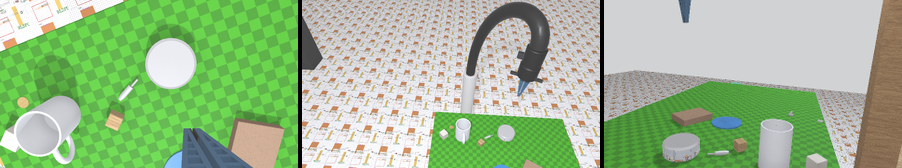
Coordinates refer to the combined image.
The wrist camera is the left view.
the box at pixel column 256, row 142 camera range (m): 0.449
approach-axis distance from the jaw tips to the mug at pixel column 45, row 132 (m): 0.289
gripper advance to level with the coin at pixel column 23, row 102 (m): 0.316
